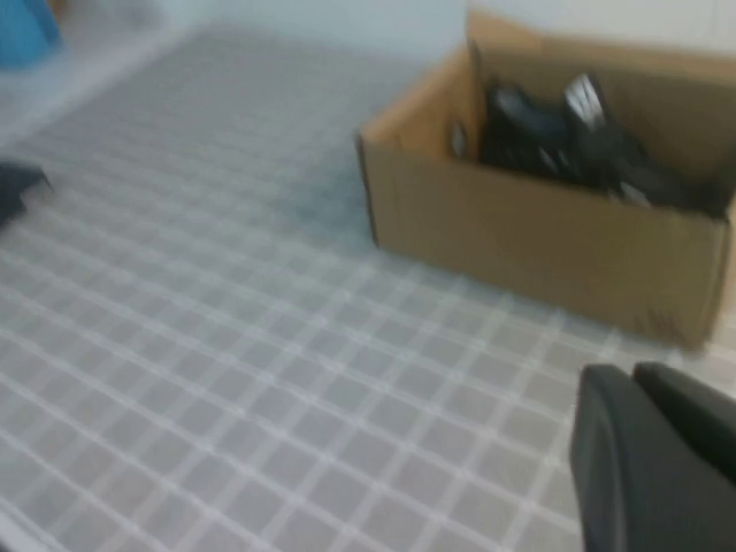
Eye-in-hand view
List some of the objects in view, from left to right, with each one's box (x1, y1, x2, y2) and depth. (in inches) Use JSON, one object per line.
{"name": "brown cardboard box", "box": [358, 12, 736, 348], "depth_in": 21.1}
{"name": "black object", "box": [480, 74, 734, 217], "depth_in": 24.7}

